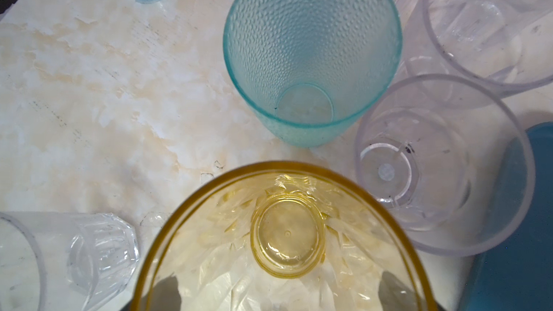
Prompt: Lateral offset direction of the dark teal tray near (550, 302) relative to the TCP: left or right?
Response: Right.

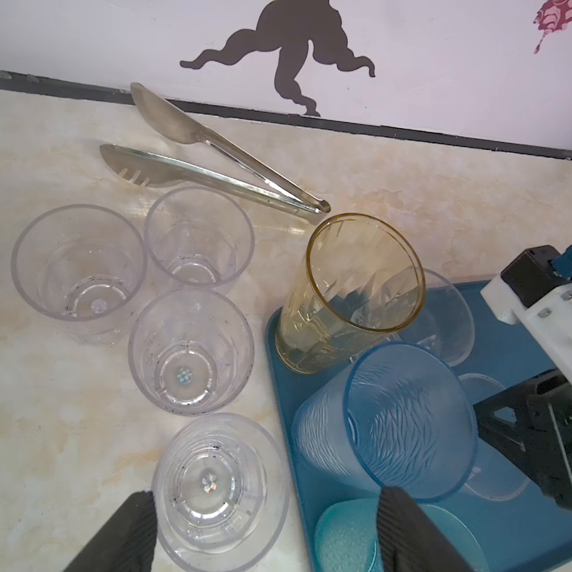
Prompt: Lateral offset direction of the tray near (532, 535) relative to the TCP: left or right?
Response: Right.

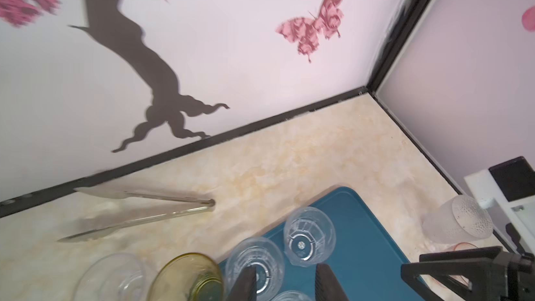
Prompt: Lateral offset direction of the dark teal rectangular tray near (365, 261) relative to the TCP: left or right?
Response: Right.

